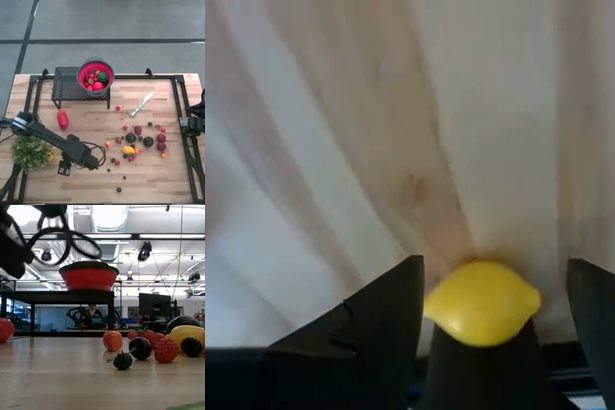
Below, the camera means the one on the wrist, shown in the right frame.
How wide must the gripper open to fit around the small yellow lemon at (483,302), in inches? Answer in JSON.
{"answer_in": 1.9}
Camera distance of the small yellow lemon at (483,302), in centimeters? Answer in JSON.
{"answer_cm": 18.3}
